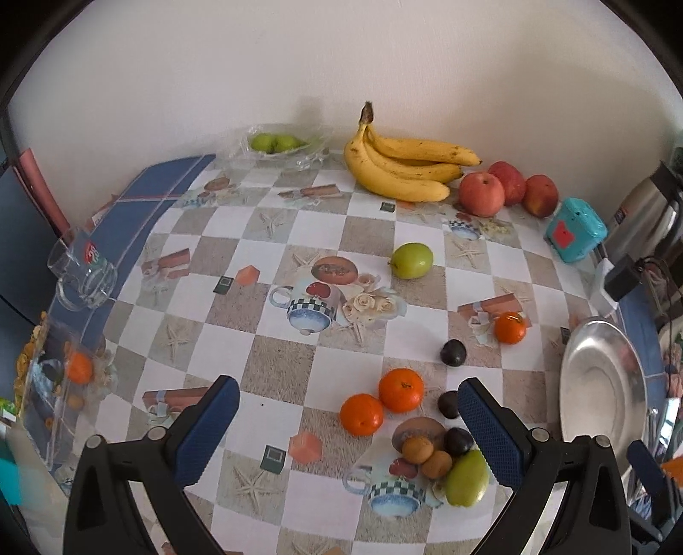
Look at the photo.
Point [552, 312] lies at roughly 272 mm from the camera.
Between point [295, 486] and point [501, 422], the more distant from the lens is point [295, 486].
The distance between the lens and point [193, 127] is 417 mm.
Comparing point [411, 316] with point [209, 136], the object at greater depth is point [209, 136].
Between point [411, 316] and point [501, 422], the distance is 204 mm.
